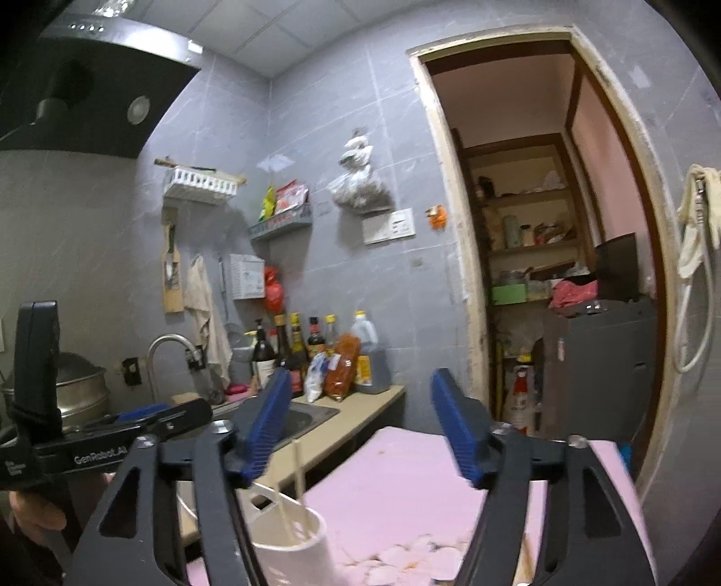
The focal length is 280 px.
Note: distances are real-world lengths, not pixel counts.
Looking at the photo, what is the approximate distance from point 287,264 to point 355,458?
82.0 cm

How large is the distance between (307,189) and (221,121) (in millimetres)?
524

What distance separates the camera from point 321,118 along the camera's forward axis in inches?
38.20

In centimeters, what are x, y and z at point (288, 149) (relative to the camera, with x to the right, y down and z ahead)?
(-30.4, -66.8, 106.8)

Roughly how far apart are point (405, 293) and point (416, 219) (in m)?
0.23

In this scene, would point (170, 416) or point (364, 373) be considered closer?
point (170, 416)

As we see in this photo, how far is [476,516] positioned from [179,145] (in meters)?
1.27

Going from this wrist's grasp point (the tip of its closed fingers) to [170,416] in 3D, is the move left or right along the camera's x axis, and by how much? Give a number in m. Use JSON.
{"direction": "left", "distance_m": 0.116}

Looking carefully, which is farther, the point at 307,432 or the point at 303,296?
the point at 303,296

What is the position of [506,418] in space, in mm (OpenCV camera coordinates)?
(975, 775, 1512)

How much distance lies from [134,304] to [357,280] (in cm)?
72.8

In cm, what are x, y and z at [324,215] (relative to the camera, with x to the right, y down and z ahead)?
(-12.0, -31.2, 98.0)

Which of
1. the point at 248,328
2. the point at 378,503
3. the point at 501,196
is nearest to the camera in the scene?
the point at 378,503

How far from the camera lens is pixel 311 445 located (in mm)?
518

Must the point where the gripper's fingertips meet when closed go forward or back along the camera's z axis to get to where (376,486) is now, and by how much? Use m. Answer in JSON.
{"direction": "forward", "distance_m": 0.228}

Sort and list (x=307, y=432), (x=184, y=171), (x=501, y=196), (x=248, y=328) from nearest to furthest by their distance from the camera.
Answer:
1. (x=307, y=432)
2. (x=184, y=171)
3. (x=248, y=328)
4. (x=501, y=196)

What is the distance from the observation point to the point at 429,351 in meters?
0.81

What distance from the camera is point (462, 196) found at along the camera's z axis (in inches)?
29.69

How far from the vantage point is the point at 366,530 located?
0.26 m

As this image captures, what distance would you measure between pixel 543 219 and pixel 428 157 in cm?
145.9

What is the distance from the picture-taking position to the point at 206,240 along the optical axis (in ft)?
2.83

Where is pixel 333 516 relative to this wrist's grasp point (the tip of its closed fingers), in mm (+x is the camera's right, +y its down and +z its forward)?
(-34, 258, 165)

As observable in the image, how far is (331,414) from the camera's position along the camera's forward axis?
0.68 metres

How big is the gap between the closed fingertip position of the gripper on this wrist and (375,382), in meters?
0.71

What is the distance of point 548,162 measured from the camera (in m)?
1.56

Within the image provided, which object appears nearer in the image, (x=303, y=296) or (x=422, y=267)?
(x=422, y=267)

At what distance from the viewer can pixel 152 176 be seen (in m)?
0.67
